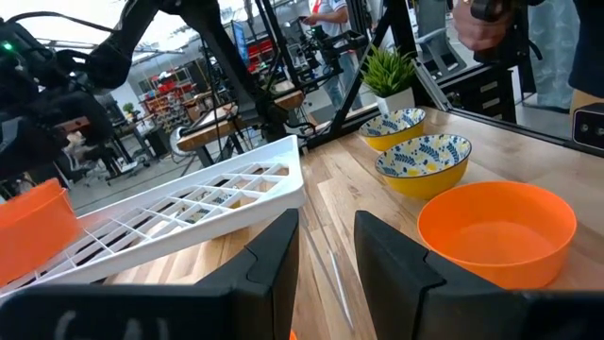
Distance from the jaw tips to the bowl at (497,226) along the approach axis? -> 17.9 cm
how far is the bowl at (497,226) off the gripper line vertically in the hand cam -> 10.3 cm down
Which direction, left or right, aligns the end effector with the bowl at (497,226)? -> right
